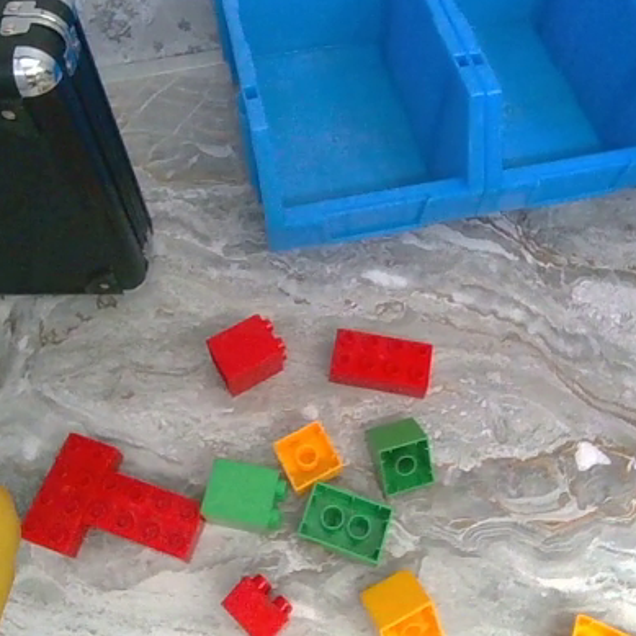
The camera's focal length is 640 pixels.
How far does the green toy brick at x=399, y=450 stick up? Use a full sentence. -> The green toy brick at x=399, y=450 stands 1.2 in high.
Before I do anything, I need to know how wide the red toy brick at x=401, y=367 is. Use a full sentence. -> The red toy brick at x=401, y=367 has a width of 1.4 in.
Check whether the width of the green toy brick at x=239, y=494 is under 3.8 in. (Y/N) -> Y.
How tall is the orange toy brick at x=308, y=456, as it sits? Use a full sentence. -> In this pose, the height of the orange toy brick at x=308, y=456 is 0.9 in.
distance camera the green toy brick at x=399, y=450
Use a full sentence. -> The scene depth at the green toy brick at x=399, y=450 is 15.1 in.
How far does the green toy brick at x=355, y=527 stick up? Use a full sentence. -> The green toy brick at x=355, y=527 rises 0.9 in from the table.
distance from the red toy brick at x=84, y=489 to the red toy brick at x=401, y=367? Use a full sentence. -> A string stretched from the red toy brick at x=84, y=489 to the red toy brick at x=401, y=367 would measure 8.1 in.
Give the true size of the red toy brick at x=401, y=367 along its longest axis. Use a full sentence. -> In real life, the red toy brick at x=401, y=367 is about 2.5 in long.
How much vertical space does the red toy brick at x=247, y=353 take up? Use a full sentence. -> The red toy brick at x=247, y=353 rises 1.3 in from the table.
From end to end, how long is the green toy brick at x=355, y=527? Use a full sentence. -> At full length, the green toy brick at x=355, y=527 measures close to 1.9 in.
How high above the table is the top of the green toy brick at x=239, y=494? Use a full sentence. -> Measured up from the table, the highest point of the green toy brick at x=239, y=494 is at 1.3 in.
